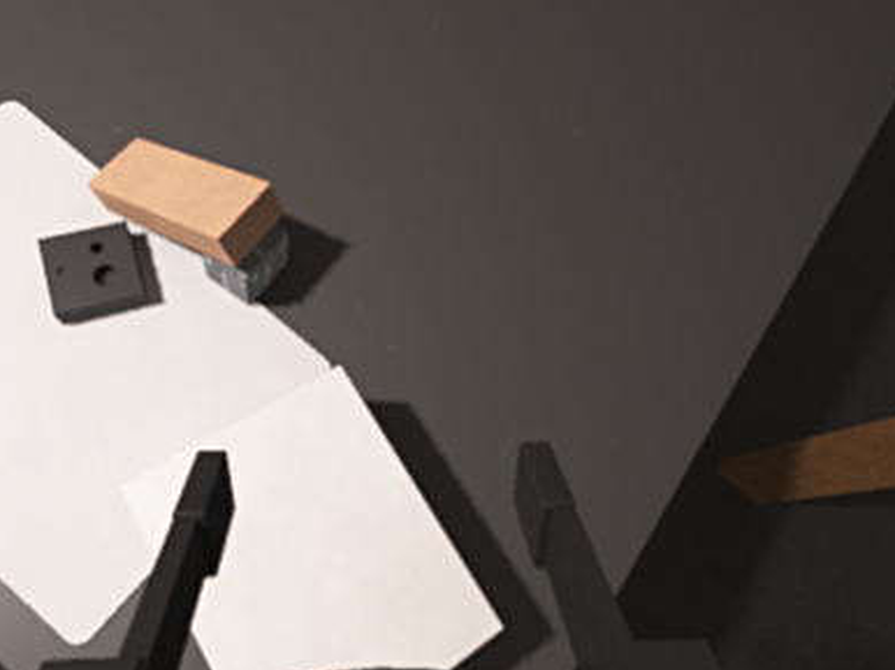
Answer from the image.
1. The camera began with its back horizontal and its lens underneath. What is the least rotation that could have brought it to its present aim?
Approx. 25°
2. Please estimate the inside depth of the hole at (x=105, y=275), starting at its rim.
Approx. 0.4 inches
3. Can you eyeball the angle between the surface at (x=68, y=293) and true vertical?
Approx. 90°
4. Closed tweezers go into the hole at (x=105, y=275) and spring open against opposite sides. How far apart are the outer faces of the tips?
Approx. 0.8 inches
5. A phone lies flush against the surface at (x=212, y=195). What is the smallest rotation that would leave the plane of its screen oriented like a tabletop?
Approx. 26°
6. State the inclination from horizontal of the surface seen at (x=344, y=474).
Approx. 0°
